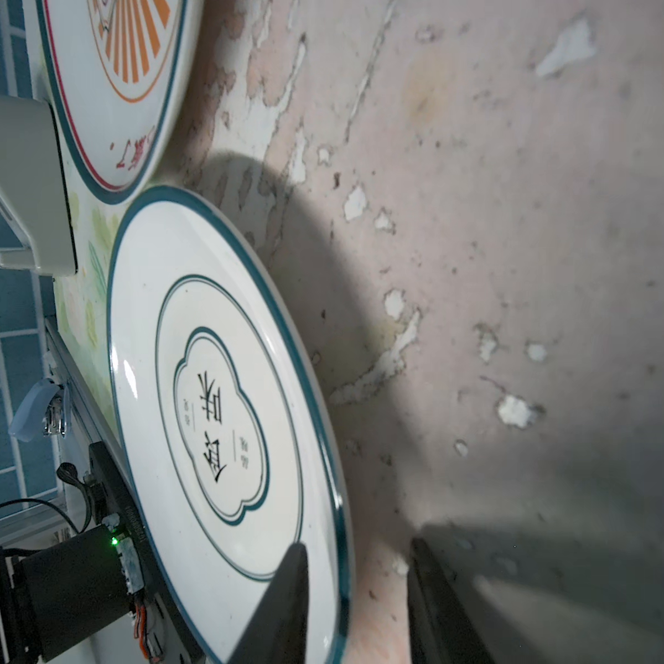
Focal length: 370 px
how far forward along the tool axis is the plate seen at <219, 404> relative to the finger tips 61 mm
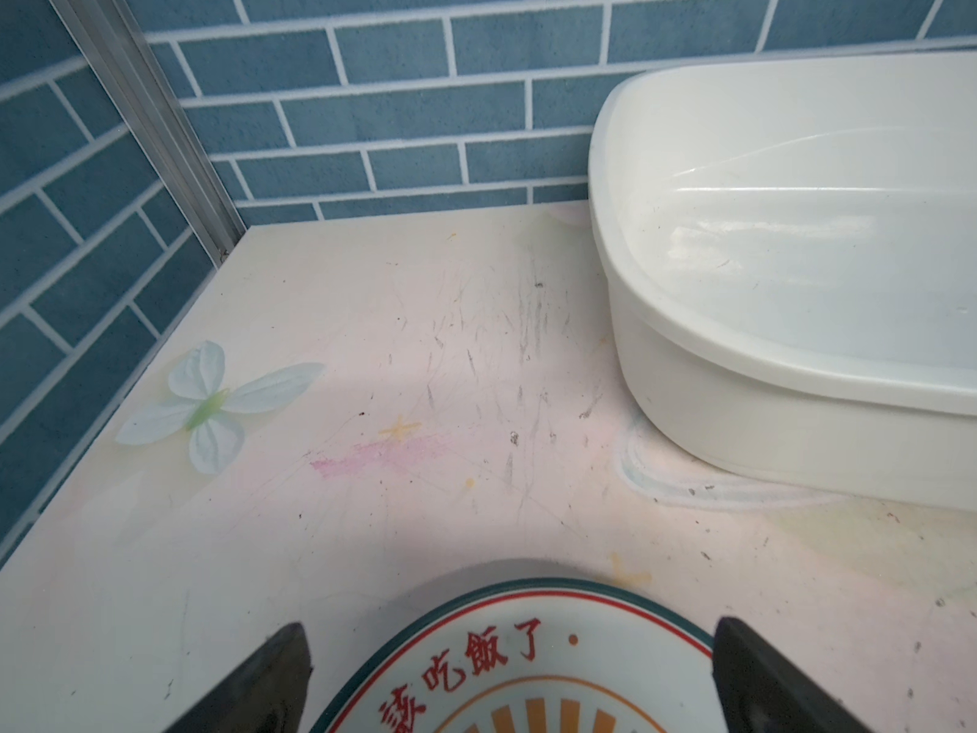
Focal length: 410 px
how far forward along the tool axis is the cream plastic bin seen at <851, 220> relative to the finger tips 278 mm
